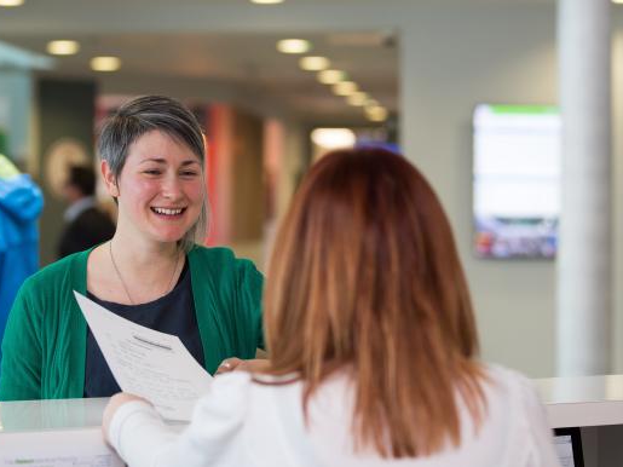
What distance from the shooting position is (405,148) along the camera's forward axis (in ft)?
24.6

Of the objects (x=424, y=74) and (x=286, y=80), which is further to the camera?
(x=286, y=80)

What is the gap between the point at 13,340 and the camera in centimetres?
215

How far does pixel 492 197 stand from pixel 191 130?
5.41 meters

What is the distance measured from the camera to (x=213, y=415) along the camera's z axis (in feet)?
4.53

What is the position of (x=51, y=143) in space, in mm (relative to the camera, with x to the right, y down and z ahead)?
(-2644, -916, 11318)

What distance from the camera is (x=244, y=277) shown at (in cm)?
226

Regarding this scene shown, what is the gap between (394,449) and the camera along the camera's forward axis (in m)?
1.35

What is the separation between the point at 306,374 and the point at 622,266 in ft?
21.0

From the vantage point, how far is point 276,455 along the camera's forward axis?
1369 millimetres

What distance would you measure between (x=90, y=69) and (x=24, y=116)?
1.67m

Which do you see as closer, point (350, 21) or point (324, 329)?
point (324, 329)

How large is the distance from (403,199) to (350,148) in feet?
0.42

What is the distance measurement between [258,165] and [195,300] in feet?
40.7

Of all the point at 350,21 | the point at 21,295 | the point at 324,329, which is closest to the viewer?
the point at 324,329

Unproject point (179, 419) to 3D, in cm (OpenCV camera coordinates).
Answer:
(-21, 30, 181)

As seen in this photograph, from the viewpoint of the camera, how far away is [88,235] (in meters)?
6.72

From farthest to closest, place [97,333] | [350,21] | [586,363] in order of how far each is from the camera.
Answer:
[350,21] → [586,363] → [97,333]

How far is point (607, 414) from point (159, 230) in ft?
3.02

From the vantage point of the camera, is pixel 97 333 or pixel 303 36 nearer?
pixel 97 333

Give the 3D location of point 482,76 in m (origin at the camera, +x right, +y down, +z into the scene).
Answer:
(1.15, -1.06, 7.52)

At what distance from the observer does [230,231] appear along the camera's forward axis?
42.9ft

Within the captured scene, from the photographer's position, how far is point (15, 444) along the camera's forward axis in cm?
175
